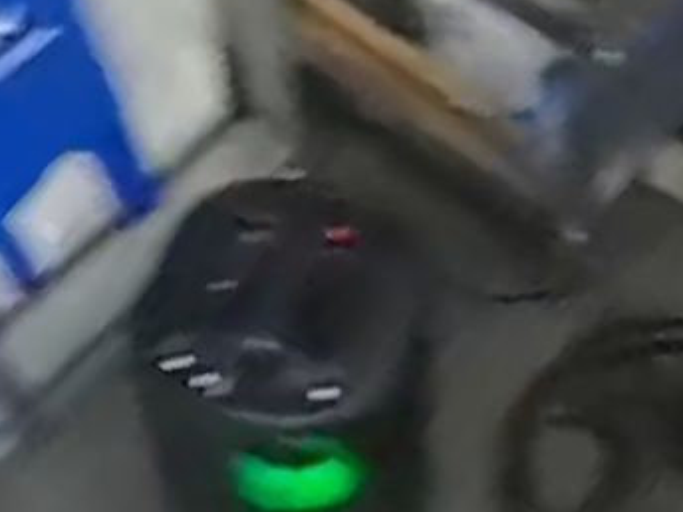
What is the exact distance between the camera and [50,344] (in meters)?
1.618

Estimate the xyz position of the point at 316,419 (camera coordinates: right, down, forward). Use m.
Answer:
(-0.019, 0.130, 1.233)

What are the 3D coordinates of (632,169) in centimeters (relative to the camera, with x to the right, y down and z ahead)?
(32.7, -9.7, 172.6)

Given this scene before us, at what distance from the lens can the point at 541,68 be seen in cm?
162.2

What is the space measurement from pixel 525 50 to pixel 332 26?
0.255 meters

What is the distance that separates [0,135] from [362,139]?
446mm

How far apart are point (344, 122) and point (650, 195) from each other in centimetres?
36.2

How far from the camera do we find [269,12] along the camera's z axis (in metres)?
1.605

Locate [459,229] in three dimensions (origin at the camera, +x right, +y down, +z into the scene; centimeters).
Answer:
(13.5, -3.1, 176.5)

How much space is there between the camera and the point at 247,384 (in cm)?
123.2

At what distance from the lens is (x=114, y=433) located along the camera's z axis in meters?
1.648

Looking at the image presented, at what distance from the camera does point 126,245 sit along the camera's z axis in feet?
5.236

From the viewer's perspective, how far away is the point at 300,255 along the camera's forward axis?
1.396 meters

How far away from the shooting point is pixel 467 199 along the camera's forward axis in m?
1.738

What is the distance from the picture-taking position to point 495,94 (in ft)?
5.463

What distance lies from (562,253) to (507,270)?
2.67 inches
